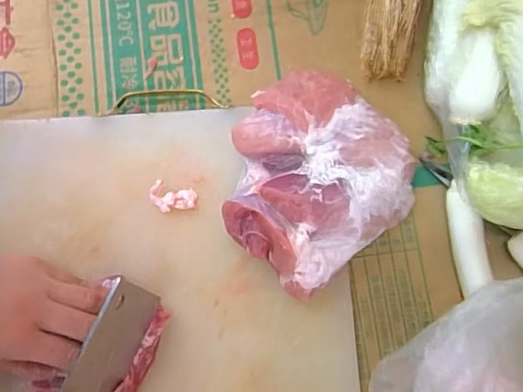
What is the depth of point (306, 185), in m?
0.353
